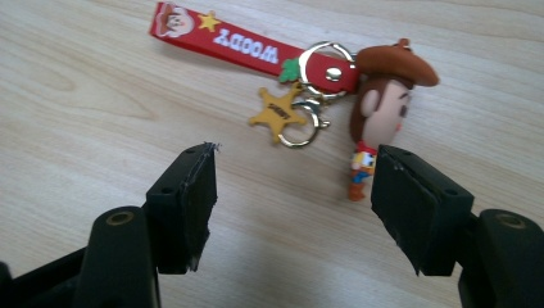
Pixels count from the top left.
Operator: Find any small yellow star badge and give the pixel.
Robot: (x=277, y=113)
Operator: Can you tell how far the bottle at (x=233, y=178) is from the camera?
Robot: I can't answer that: there isn't a bottle in the photo.
